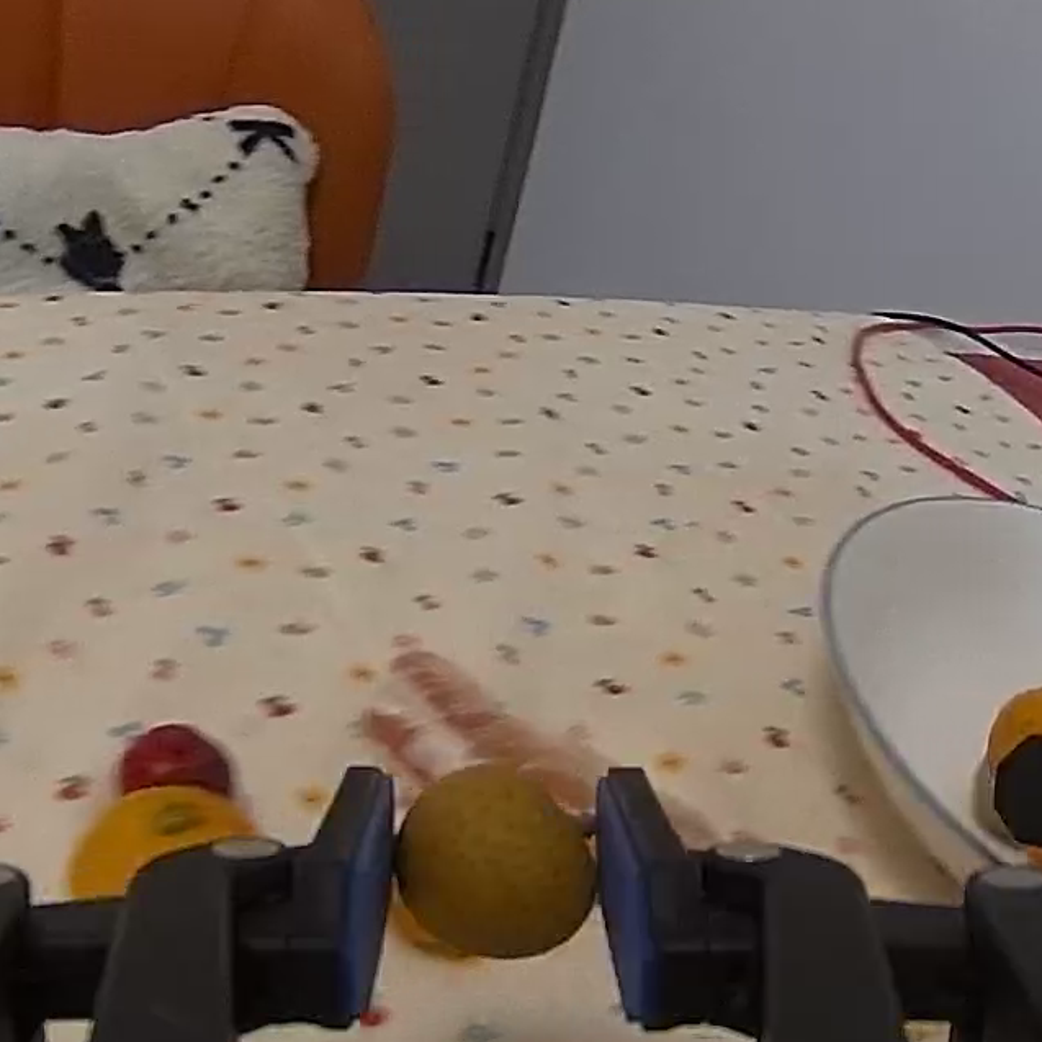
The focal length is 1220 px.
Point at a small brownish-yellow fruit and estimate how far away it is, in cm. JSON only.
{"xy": [494, 859], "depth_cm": 13.4}
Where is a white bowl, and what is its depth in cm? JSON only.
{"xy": [947, 601], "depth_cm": 35.7}
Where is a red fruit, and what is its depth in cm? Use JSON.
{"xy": [175, 756], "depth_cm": 23.9}
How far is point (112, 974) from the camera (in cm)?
8.0
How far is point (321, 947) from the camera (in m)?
0.101
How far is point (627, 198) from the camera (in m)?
1.788
